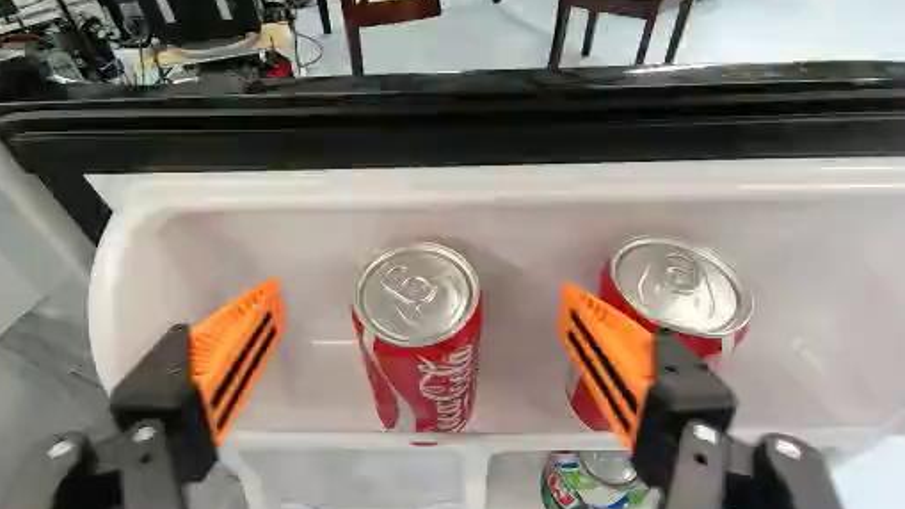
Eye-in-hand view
[request] If x were measured leftward from the right edge, which of the green-sided can @ [592, 488] and the image centre would have the higher x, the object or the centre?
[reply] the centre
[request] If a box is put right beside the green-sided can @ [592, 488] on its right-hand side in the picture, is it horizontally closer to the red can @ [418, 292] than the green-sided can @ [592, 488] is?
[reply] no
